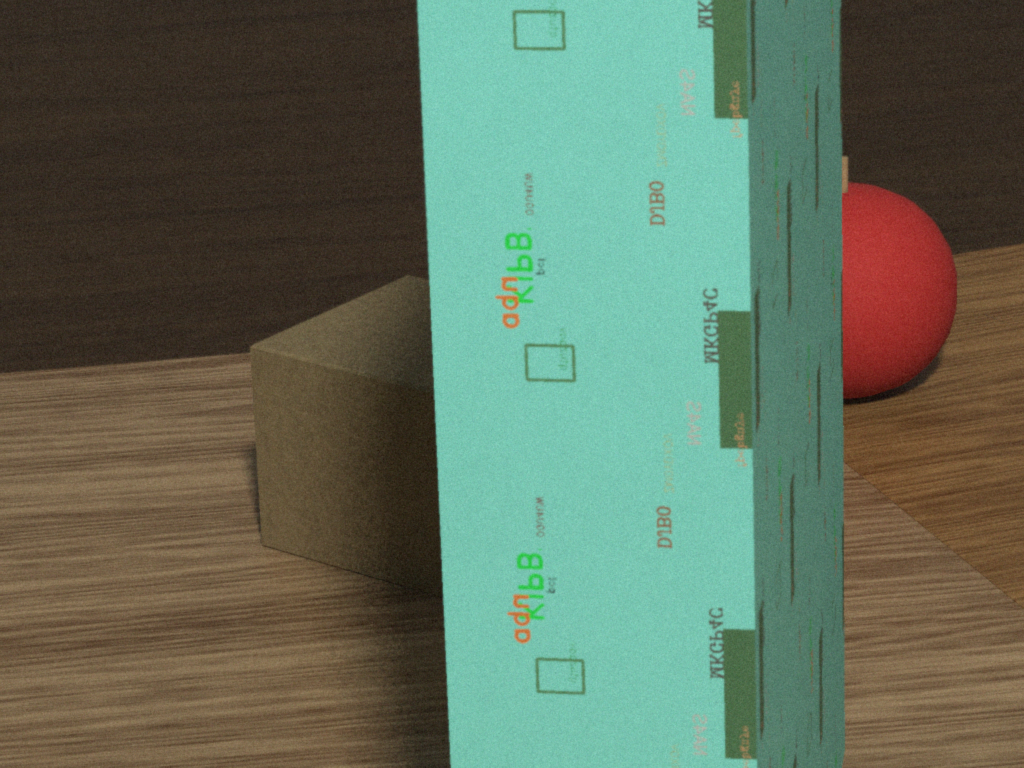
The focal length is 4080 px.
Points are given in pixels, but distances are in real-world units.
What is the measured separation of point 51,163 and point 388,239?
18.25 inches

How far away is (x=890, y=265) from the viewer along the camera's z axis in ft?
3.78

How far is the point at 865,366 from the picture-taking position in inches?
45.59

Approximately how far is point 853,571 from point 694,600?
330 mm

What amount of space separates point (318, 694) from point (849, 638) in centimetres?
13.5

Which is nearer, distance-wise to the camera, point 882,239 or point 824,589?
point 824,589

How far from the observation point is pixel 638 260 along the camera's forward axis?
2.369 feet

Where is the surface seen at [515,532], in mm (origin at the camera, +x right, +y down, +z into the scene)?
(1, 27, 745)

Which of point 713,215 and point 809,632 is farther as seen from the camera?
point 809,632

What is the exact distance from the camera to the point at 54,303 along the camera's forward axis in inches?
154.55

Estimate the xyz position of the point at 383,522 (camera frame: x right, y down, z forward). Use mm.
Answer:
(-34, 36, 1066)

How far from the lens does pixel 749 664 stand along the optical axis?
0.75 meters

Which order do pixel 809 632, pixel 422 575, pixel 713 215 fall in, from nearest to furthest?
pixel 713 215
pixel 809 632
pixel 422 575

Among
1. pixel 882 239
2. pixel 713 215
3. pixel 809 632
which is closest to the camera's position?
pixel 713 215

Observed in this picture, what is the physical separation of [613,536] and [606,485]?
0.033 feet

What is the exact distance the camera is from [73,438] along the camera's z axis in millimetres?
1176

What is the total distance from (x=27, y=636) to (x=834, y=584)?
23.4cm

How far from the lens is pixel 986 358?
121.1 centimetres

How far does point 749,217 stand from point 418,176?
11.631 ft

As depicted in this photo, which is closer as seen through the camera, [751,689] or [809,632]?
[751,689]

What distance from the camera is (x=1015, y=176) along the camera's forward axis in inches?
164.83

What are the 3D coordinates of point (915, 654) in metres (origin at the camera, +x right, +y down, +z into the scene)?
(0.101, 0.068, 1.020)

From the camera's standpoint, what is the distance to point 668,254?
28.37 inches
